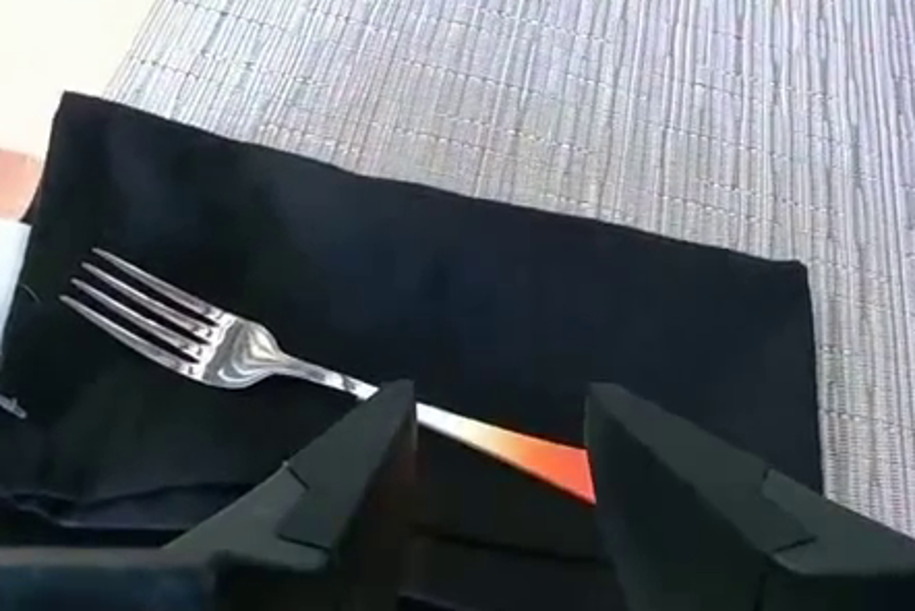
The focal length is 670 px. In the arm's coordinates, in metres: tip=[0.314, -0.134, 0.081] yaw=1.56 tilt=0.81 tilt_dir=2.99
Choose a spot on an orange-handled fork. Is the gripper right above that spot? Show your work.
Orange-handled fork: pixel (183, 324)
Spot straight below the gripper: (433, 494)
Gap right in the image ≈ -0.071 m
Gap up in the image ≈ 0.045 m
Image right, in the arm's axes = (cos(yaw), sin(yaw)) = (cos(1.56), sin(1.56)) = (0.011, 1.000)
Image up, in the arm's axes = (-sin(yaw), cos(yaw)) = (-1.000, 0.011)
Move = gap right × image right + gap up × image up = -0.071 × (0.011, 1.000) + 0.045 × (-1.000, 0.011) = (-0.046, -0.071) m
Target = tip + move = (0.314, -0.134) + (-0.046, -0.071) = (0.268, -0.205) m
Length of the move = √((-0.046)² + (-0.071)²) = 0.085 m
Lined up (within 0.02 m)? 0.085 ≥ 0.02, so no
